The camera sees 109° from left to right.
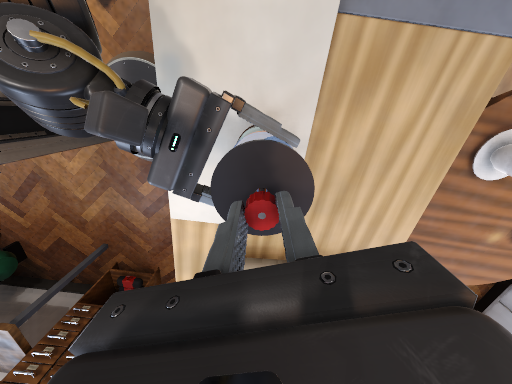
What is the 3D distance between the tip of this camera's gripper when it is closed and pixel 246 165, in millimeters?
40

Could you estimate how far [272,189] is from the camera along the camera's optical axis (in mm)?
173

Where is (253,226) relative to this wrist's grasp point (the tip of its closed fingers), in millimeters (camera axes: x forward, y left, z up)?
(-8, 7, -15)

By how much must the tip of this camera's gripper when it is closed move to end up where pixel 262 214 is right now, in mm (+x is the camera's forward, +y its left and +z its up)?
(-13, 0, -5)

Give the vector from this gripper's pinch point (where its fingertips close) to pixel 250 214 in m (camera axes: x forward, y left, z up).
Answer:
(-0.012, 0.009, -0.005)

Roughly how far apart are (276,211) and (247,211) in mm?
22

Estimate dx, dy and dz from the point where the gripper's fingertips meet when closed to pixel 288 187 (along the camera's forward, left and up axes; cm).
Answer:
(2.0, -2.6, 1.6)

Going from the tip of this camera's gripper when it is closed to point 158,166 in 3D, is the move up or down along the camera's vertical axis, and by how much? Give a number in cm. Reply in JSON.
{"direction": "up", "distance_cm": 3.7}

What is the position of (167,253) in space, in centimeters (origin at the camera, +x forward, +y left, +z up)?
(166.9, 81.1, -56.4)

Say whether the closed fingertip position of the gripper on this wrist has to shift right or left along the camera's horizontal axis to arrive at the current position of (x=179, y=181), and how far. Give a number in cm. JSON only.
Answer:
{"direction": "left", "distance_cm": 8.6}

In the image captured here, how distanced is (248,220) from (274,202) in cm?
2.5

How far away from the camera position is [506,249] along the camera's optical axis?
0.611m

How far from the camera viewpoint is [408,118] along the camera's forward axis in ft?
1.163

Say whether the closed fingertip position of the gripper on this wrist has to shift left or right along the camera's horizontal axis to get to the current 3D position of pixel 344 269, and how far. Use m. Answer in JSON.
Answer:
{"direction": "right", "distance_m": 0.022}

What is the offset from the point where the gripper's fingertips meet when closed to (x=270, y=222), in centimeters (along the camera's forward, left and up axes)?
(-1.0, -0.7, -1.2)

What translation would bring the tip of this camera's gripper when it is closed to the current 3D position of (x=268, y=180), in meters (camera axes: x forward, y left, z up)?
(0.018, -0.007, 0.023)

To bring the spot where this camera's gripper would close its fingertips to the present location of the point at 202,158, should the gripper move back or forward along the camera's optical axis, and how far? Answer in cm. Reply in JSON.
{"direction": "forward", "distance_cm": 3.2}

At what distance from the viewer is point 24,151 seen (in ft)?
1.697

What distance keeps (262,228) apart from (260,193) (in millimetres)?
28

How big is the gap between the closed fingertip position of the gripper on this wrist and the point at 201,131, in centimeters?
9.1
